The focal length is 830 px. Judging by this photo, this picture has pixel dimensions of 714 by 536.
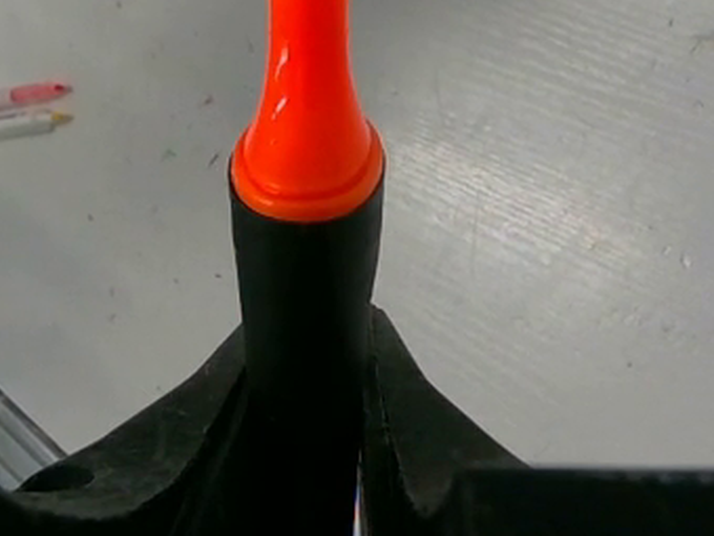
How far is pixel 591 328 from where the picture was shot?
283 mm

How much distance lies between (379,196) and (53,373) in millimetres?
460

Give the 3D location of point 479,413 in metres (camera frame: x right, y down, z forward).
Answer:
(0.047, 0.055, 0.318)

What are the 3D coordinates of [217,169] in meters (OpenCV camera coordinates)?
(-0.065, -0.046, 0.380)

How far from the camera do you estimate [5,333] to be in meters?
0.531

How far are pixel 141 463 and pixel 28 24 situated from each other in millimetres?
436

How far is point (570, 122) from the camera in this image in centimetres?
27.3

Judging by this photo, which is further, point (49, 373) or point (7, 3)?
point (49, 373)

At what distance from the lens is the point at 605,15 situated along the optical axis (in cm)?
25.8

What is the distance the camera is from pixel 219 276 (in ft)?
1.291

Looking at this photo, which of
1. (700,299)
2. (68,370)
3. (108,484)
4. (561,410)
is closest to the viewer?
(108,484)

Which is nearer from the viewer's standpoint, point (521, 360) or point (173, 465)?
point (173, 465)

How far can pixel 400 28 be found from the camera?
1.001 feet

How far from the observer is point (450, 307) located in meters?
0.317

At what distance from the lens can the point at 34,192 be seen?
0.479 metres

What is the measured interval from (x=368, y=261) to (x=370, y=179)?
0.012 meters

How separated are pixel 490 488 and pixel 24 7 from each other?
18.99 inches

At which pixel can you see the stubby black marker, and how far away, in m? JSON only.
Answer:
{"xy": [303, 246], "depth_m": 0.085}
